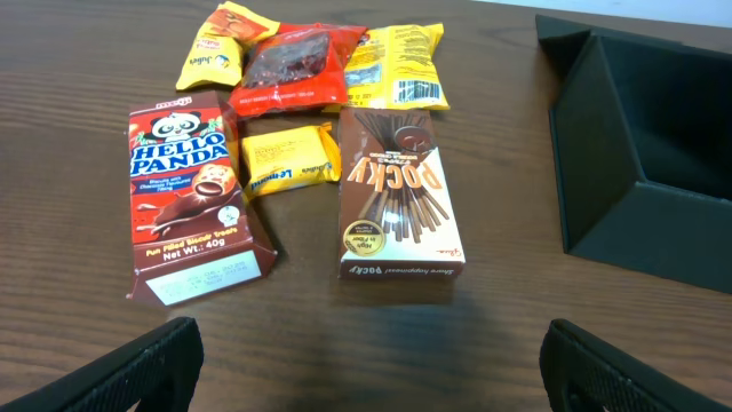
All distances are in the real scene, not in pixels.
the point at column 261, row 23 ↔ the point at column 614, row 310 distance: 0.398 meters.
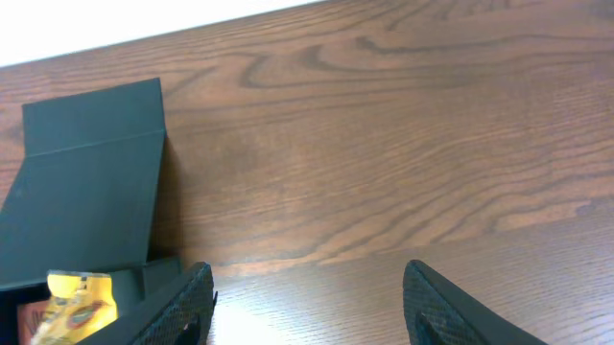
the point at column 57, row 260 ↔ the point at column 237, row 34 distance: 0.351 meters.
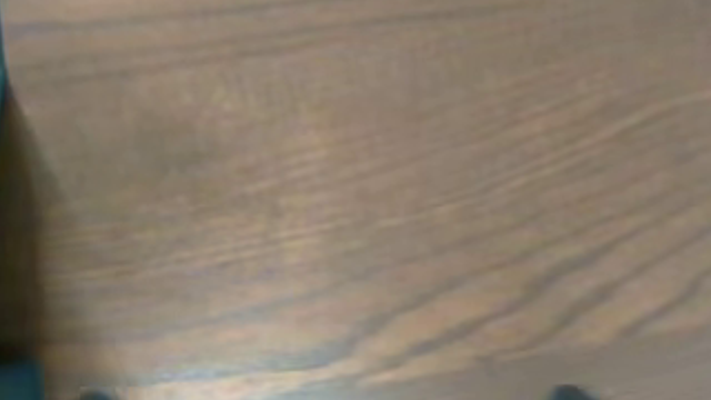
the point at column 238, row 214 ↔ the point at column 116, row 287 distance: 0.080 meters.
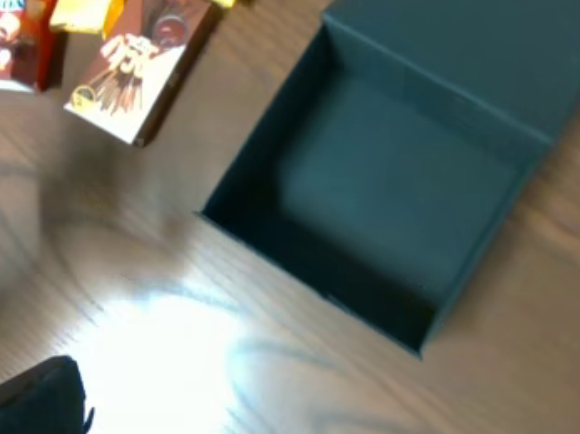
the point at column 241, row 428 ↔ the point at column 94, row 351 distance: 0.151 meters.
